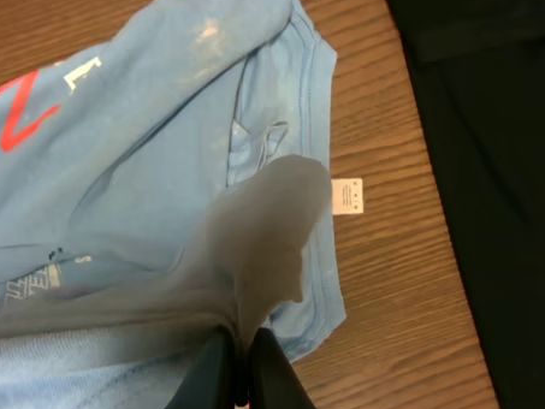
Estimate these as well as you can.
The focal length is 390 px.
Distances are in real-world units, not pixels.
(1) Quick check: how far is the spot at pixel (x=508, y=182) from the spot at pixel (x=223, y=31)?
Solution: 23.2 cm
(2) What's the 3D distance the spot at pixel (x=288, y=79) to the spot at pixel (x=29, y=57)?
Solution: 19.3 cm
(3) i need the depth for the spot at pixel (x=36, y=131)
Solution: 26.8 cm
